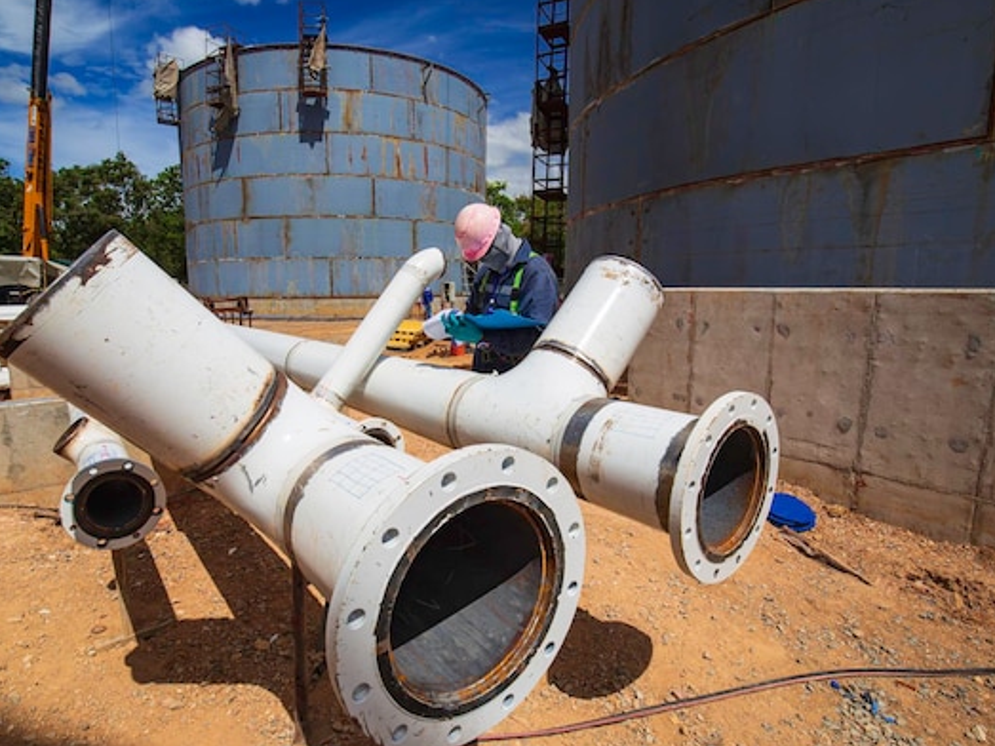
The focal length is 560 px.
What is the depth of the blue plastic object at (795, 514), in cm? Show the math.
Edge pixels: (770, 506), (817, 519)
Actual size ≈ 32.6 cm
Apparent size = √((817 - 770)² + (519 - 506)²) = 49 px
Depth = focal length × actual size / apparent size = 560 × 32.6 / 49 = 372.6 cm
